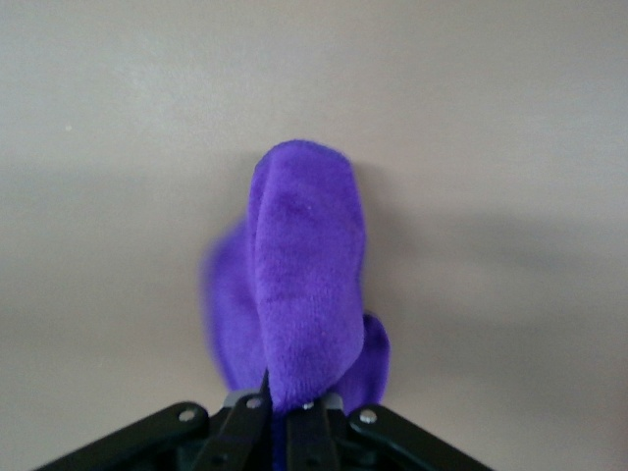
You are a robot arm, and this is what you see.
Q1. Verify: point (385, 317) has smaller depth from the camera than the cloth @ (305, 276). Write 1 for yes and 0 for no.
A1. 0

